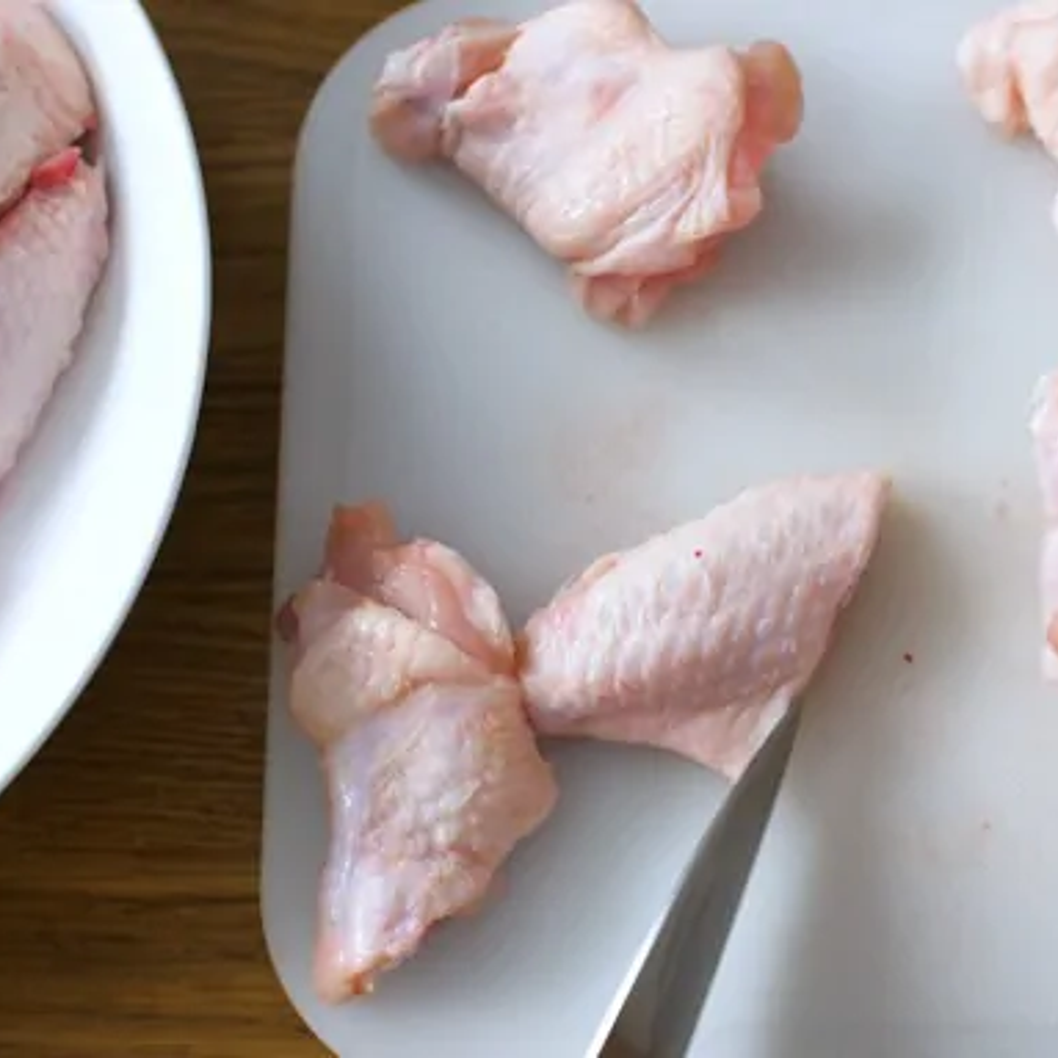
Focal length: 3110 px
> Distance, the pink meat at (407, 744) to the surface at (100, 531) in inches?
2.9
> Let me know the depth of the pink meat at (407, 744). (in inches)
24.0
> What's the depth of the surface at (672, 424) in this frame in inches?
25.4
